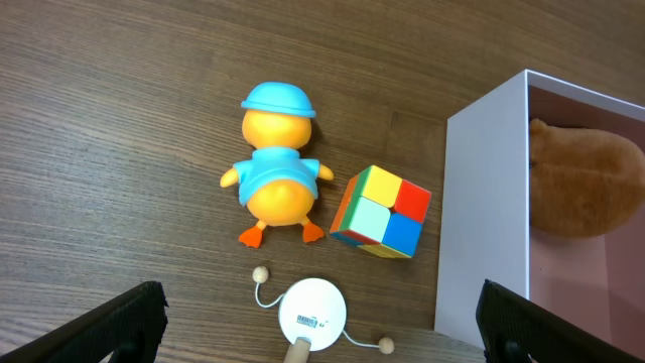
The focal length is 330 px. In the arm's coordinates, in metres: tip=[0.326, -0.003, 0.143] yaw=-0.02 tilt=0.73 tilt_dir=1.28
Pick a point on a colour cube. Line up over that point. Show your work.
Colour cube: pixel (377, 225)
Spot straight below the gripper: (272, 275)
Gap right in the image ≈ 0.063 m
Gap up in the image ≈ 0.035 m
Image right, in the arm's axes = (cos(yaw), sin(yaw)) = (cos(-0.02), sin(-0.02)) = (1.000, -0.020)
Image up, in the arm's axes = (-sin(yaw), cos(yaw)) = (0.020, 1.000)
Move = gap right · image right + gap up · image up = 0.063 · (1.000, -0.020) + 0.035 · (0.020, 1.000) = (0.064, 0.034) m
New position = tip + move = (0.326, -0.003) + (0.064, 0.034) = (0.390, 0.031) m
Length of the move = √(0.064² + 0.034²) = 0.072 m
Lined up to begin with (within 0.02 m)? 0.072 ≥ 0.02, so no
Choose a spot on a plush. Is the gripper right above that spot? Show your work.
Plush: pixel (588, 162)
Spot straight below the gripper: (272, 275)
Gap right in the image ≈ 0.234 m
Gap up in the image ≈ 0.089 m
Image right, in the arm's axes = (cos(yaw), sin(yaw)) = (cos(-0.02), sin(-0.02)) = (1.000, -0.020)
Image up, in the arm's axes = (-sin(yaw), cos(yaw)) = (0.020, 1.000)
Move = gap right · image right + gap up · image up = 0.234 · (1.000, -0.020) + 0.089 · (0.020, 1.000) = (0.236, 0.084) m
New position = tip + move = (0.326, -0.003) + (0.236, 0.084) = (0.562, 0.081) m
Length of the move = √(0.236² + 0.084²) = 0.251 m
Lined up (within 0.02 m)? 0.251 ≥ 0.02, so no
